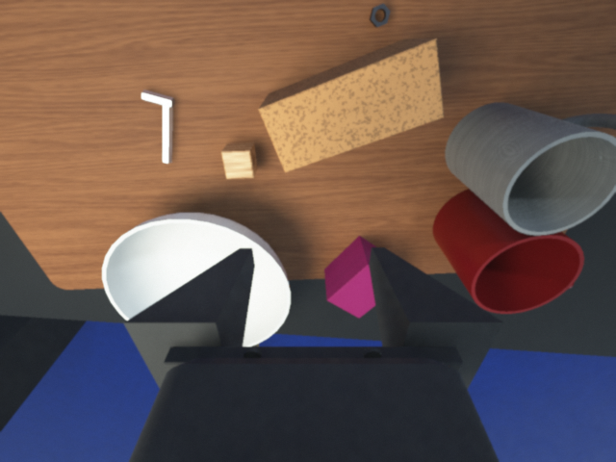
Question: Please identify which of the hex key seen at (166, 120) and the nut seen at (385, 17) is nearest the camera.
Answer: The nut.

Question: Camera distance of the bowl seen at (186, 256)?
Answer: 34 cm.

Question: Does the block seen at (240, 161) or the point at (599, 229) sit farther from the camera?
Answer: The point at (599, 229).

